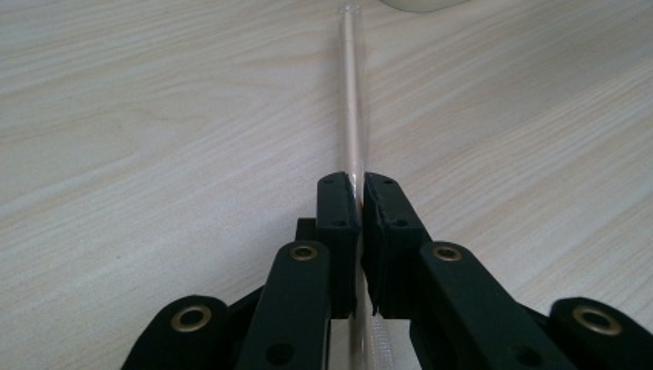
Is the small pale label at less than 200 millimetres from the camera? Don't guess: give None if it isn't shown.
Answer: None
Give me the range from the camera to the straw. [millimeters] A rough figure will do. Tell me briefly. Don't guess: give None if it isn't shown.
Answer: About 151 millimetres from the camera.
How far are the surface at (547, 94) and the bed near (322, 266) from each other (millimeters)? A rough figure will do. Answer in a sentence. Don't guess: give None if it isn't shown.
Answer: None
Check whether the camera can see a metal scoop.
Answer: Nope
